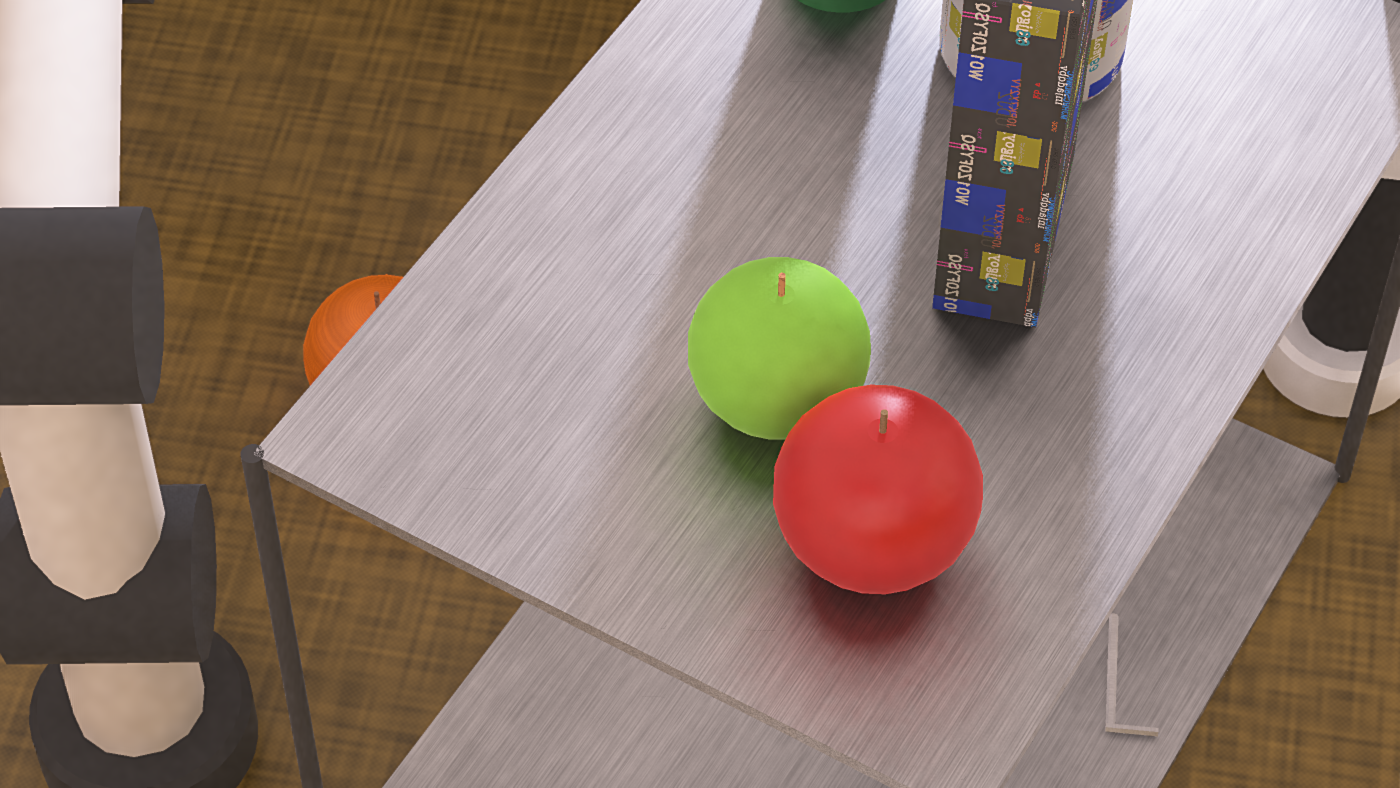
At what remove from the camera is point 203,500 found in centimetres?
128.6

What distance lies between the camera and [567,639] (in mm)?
1419

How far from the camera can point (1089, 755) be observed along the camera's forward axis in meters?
1.382

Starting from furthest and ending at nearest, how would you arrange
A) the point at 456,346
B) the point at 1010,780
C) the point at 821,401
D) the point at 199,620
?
1. the point at 1010,780
2. the point at 199,620
3. the point at 456,346
4. the point at 821,401

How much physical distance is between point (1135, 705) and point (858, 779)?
5.22 inches

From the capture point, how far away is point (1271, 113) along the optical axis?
121.9 centimetres

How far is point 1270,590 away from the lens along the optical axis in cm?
143.8

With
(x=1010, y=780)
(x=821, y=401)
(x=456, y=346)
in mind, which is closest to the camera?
(x=821, y=401)

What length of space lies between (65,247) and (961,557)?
0.342m

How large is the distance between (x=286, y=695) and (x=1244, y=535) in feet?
1.573

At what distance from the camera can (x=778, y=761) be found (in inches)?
54.31

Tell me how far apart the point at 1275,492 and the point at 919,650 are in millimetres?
457

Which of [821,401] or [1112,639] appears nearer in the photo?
[821,401]

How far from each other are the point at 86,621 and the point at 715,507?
0.301m

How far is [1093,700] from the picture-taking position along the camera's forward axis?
140.0 centimetres

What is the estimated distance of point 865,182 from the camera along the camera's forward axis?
119.5 cm

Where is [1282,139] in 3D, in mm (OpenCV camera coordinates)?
(228, -100, 1210)

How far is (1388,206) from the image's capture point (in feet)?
4.610

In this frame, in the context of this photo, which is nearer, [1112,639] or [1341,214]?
[1341,214]

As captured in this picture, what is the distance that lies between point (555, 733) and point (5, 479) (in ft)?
0.999

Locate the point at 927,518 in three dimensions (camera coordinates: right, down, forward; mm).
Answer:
(76, 42, 1032)

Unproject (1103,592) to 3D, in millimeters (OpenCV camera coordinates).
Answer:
(141, 69, 1078)

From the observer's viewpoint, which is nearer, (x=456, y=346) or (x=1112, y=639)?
(x=456, y=346)
